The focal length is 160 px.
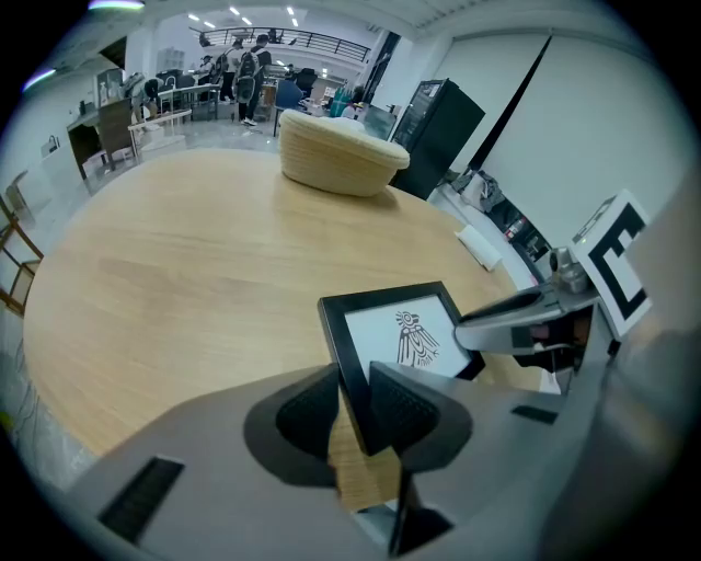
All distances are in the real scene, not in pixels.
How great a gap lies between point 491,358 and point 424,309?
0.131 m

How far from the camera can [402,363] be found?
129 mm

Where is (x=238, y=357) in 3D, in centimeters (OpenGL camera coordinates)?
(-7.5, -5.0, -9.3)

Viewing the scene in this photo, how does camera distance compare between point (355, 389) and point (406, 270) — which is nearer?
point (355, 389)

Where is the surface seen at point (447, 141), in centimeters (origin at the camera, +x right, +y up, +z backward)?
(66.6, 97.5, -83.9)

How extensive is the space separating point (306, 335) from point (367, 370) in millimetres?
54

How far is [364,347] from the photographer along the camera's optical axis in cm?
12.4

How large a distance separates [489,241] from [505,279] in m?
0.969

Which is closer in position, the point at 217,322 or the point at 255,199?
the point at 217,322

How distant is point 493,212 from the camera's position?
3.762 feet

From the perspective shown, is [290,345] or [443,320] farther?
[443,320]

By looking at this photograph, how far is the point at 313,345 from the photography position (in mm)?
116

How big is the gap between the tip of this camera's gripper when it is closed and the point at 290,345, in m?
0.052

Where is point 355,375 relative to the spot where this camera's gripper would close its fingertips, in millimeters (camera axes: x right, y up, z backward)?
(-5, -15, -3)

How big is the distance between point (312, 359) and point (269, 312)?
1.88 inches

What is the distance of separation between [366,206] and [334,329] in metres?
0.215

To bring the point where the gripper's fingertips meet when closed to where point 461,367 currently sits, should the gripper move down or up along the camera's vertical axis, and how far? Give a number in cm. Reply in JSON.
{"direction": "down", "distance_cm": 3.0}

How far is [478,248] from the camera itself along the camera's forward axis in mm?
307

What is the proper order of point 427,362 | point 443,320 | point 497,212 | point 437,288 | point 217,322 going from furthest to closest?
1. point 497,212
2. point 437,288
3. point 443,320
4. point 427,362
5. point 217,322

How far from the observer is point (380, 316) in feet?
0.469

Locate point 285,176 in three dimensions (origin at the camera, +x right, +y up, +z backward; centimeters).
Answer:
(-10.9, 17.7, -23.8)

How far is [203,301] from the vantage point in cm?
10.2

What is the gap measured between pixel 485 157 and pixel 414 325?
2.037m

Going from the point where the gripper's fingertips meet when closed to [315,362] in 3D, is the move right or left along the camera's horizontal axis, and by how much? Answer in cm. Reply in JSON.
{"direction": "left", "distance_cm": 3.3}

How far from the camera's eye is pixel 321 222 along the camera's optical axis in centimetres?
19.7

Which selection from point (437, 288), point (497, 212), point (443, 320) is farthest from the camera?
point (497, 212)

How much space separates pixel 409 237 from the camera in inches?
9.85
